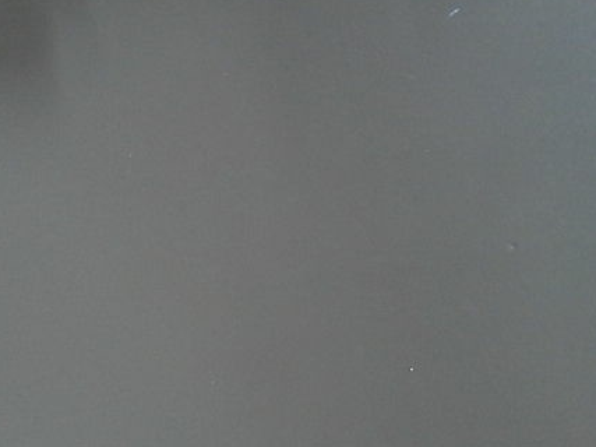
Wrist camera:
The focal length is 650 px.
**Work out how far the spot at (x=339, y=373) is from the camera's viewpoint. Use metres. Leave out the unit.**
0.429

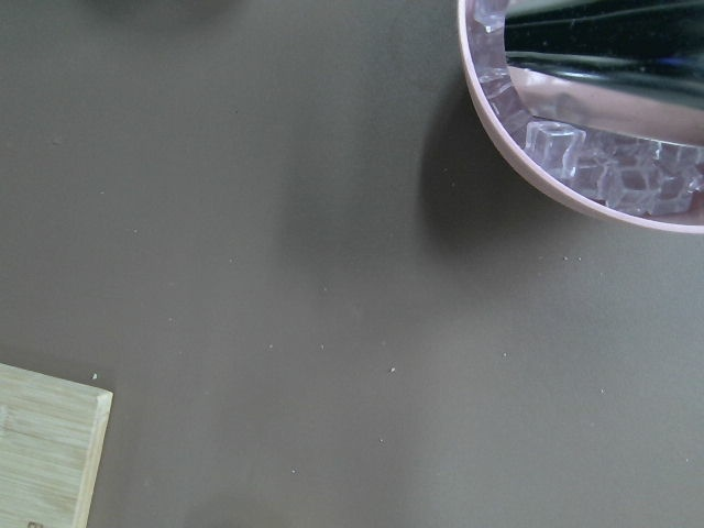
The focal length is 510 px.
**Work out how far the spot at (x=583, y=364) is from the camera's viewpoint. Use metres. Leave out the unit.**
0.306

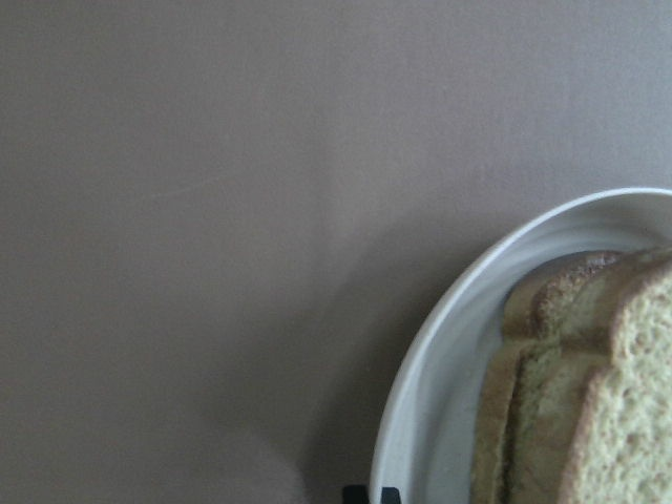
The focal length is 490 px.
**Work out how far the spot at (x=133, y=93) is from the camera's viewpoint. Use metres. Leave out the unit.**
0.143

